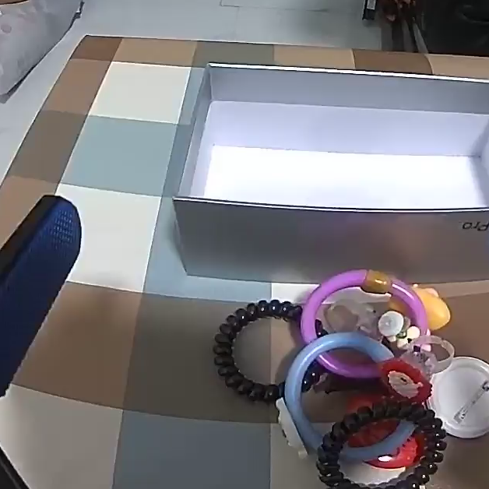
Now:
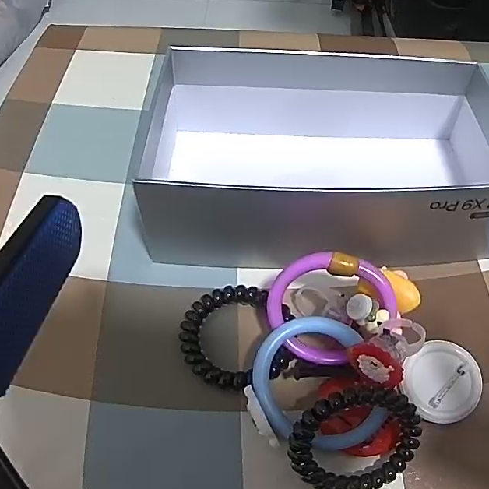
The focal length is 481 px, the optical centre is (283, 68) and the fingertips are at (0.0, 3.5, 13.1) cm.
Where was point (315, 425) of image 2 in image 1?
[344, 438]
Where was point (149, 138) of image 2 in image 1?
[189, 154]
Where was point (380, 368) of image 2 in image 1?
[409, 384]
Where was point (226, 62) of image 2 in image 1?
[263, 79]
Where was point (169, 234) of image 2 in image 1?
[205, 249]
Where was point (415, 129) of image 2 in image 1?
[447, 147]
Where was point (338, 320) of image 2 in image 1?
[369, 336]
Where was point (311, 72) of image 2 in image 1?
[346, 91]
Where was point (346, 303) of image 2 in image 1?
[378, 319]
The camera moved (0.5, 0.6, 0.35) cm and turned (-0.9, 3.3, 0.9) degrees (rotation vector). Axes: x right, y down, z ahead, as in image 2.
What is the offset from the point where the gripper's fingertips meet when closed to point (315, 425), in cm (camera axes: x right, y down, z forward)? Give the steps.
Match in image 1: (344, 438)
Lens distortion: too large to triangulate
Depth by eye ~ 14.2 cm
Right of the camera ~ 1.2 cm
Down from the camera ~ 13.3 cm
Offset = (right, down, depth) - fingertips = (1.2, 13.3, 14.2) - (0.0, 3.5, 13.1) = (1.2, 9.8, 1.1) cm
Between the fingers? no
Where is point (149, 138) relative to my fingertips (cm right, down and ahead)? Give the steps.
Match in image 1: (189, 154)
Lens distortion: too large to triangulate
Depth by eye ~ 21.0 cm
Right of the camera ~ -6.1 cm
Down from the camera ~ 3.2 cm
Offset = (right, down, depth) - fingertips = (-6.1, 3.2, 21.0) - (0.0, 3.5, 13.1) = (-6.1, -0.3, 7.9) cm
Between the fingers? no
